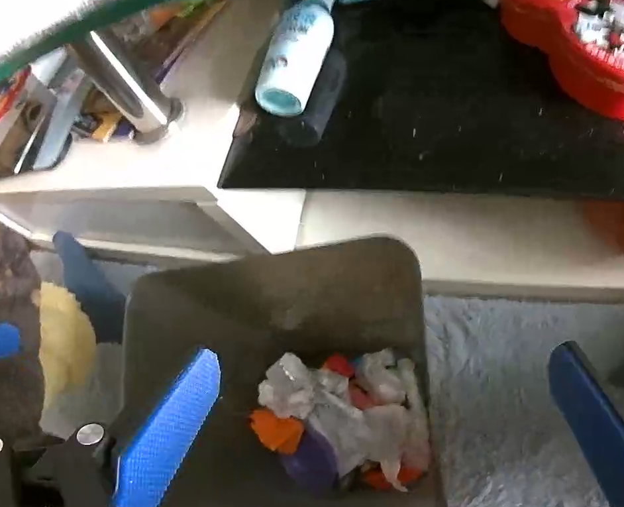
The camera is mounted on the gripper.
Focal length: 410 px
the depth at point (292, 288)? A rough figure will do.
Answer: 24 cm
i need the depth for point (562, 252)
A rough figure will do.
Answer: 34 cm
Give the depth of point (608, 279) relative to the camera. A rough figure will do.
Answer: 31 cm
